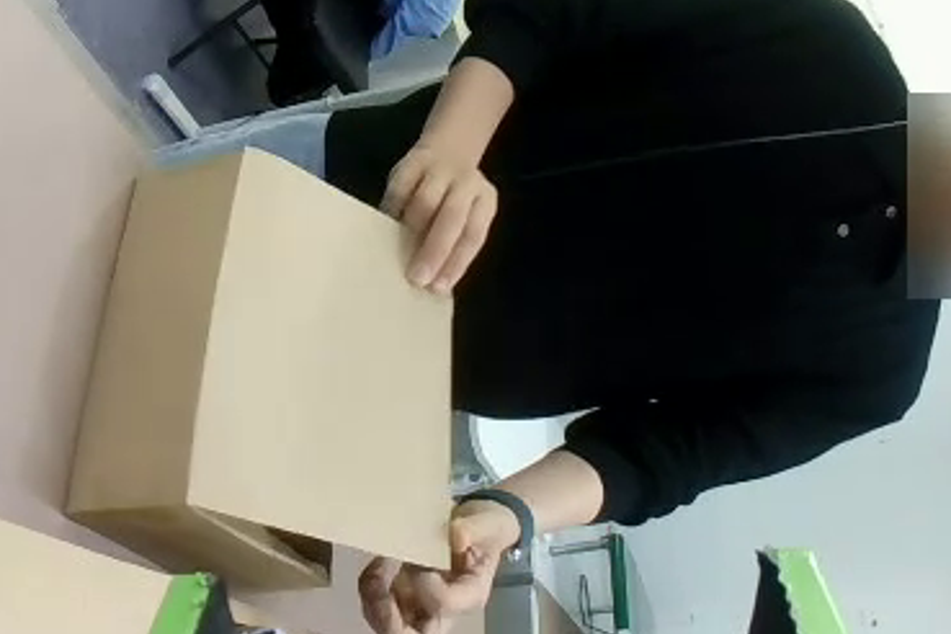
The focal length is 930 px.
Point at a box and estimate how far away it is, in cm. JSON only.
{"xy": [266, 411], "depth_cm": 54.8}
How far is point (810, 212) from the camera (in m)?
0.802
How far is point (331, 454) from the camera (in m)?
0.596
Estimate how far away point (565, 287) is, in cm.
87.6
